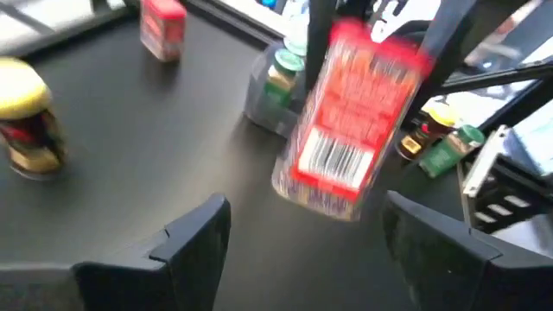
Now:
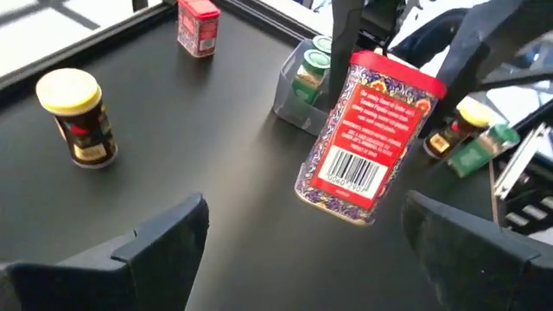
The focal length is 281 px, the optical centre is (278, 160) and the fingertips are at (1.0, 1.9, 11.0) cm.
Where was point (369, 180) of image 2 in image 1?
[353, 169]
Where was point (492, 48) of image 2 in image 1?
[474, 22]
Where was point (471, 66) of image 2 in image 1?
[456, 40]
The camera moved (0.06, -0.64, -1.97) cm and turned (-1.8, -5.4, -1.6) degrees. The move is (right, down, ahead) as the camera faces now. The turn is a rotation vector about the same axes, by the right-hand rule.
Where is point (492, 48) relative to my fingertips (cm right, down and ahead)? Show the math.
Same point in image 1: (474, 22)
Lens distortion: small
With the camera's turn undone = (474, 22) rotated by (1.8, 5.4, 1.6) degrees = (525, 6)
Shift in y = 6 - 48 = -42 px
Pixels from centre = 6 - 160 = -154 px
Depth = (focal length * move down - pixels from centre * move ahead) / shift = (281 * (-0.64) - (-154) * (-1.97)) / (-42) = (-179.84 - 303.38) / (-42) = -483.22 / (-42) = 11.5 cm
Right of the camera ≈ 8.9 cm
Down from the camera ≈ -4.7 cm
Offset = (right, down, depth) - fingertips = (8.9, -4.7, 11.5) - (1.0, 1.9, 11.0) = (7.9, -6.6, 0.5) cm
Would closing now pinch that exact spot? no
